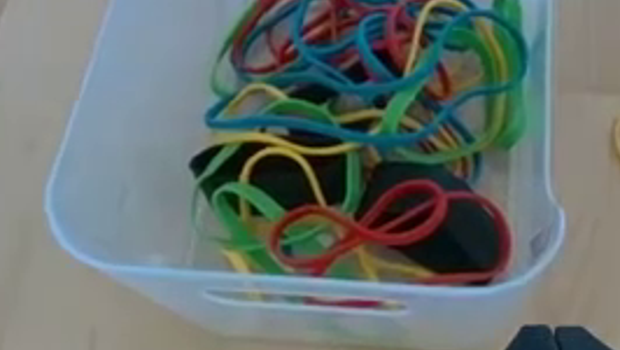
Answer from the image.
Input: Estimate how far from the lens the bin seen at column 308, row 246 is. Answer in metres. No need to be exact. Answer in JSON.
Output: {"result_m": 0.26}
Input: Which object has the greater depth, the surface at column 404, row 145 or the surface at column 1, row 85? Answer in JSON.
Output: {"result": "surface at column 1, row 85"}
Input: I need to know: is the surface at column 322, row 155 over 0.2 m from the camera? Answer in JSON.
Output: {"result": true}
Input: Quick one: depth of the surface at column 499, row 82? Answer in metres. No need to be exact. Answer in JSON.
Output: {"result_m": 0.29}
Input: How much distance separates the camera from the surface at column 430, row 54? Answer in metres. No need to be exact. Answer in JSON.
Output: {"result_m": 0.27}
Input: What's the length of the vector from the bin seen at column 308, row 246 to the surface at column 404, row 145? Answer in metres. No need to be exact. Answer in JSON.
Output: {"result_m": 0.05}
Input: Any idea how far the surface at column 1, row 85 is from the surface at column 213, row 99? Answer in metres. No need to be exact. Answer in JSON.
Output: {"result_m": 0.09}
